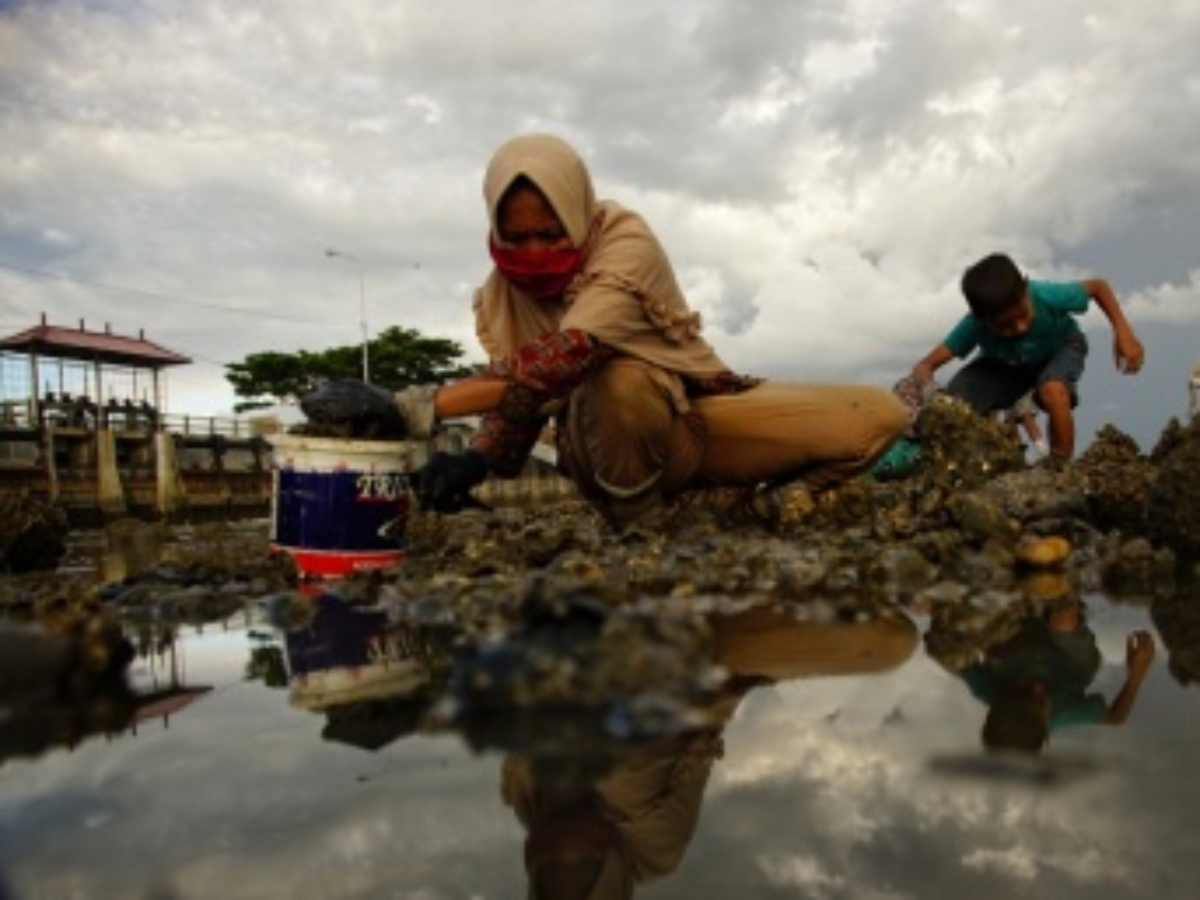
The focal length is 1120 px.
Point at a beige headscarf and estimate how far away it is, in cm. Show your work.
Location: (606, 278)
Opposite edges: (491, 159), (687, 372)
Apparent size = √((687 - 491)² + (372 - 159)²) = 289 px
True size ≈ 52.4 cm
Distance = focal length × true size / apparent size = 1120 × 52.4 / 289 = 203.1 cm
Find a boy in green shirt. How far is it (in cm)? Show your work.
Location: (1026, 344)
Opposite edges: (928, 351), (1138, 344)
Apparent size = √((1138 - 928)² + (351 - 344)²) = 210 px
True size ≈ 62.6 cm
Distance = focal length × true size / apparent size = 1120 × 62.6 / 210 = 333.9 cm
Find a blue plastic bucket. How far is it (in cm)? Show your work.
Location: (341, 502)
Opposite edges: (271, 534), (421, 457)
Apparent size = √((421 - 271)² + (534 - 457)²) = 169 px
True size ≈ 29.1 cm
Distance = focal length × true size / apparent size = 1120 × 29.1 / 169 = 192.9 cm
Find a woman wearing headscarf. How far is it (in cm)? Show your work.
Location: (624, 365)
Opposite edges: (488, 281), (830, 488)
Apparent size = √((830 - 488)² + (488 - 281)²) = 400 px
True size ≈ 73.9 cm
Distance = focal length × true size / apparent size = 1120 × 73.9 / 400 = 206.9 cm
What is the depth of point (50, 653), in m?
1.123
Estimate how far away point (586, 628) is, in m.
1.054
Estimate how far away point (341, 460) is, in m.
1.888
